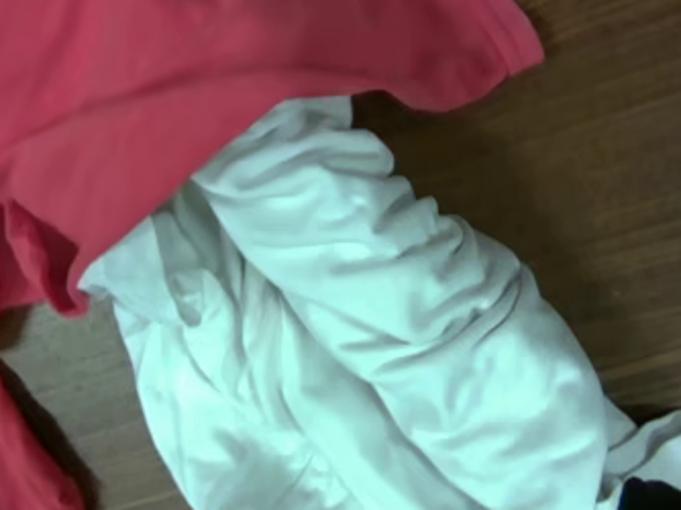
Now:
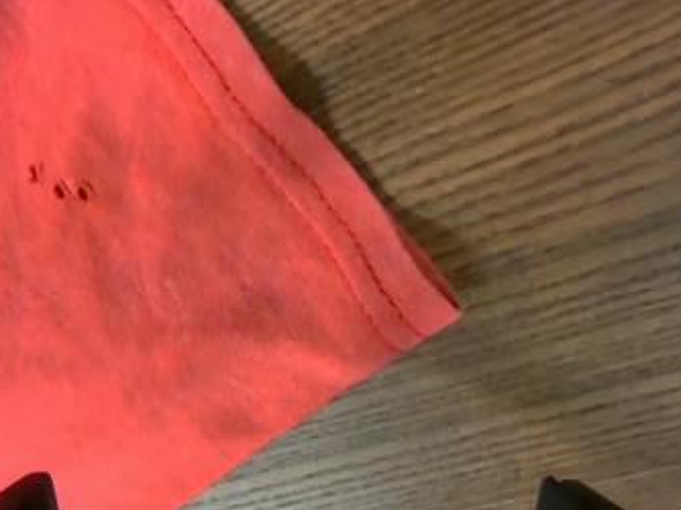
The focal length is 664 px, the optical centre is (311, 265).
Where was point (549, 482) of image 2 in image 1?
on the gripper
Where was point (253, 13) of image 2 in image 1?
out of view
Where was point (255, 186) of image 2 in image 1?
out of view
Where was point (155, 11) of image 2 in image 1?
out of view
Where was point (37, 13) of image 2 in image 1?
out of view
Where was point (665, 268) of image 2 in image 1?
out of view
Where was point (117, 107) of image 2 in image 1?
out of view
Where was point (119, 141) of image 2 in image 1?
out of view
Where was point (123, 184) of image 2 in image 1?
out of view
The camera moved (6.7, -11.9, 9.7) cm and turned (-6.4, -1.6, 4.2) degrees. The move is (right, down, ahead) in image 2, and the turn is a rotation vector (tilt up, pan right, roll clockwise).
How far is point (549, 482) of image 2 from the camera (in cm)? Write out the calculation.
In image 1: it moves with the camera, so can't triangulate
Estimated depth ≈ 9.3 cm
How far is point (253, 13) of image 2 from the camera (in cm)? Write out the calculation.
In image 1: out of view, so can't triangulate
Estimated depth ≈ 13.3 cm
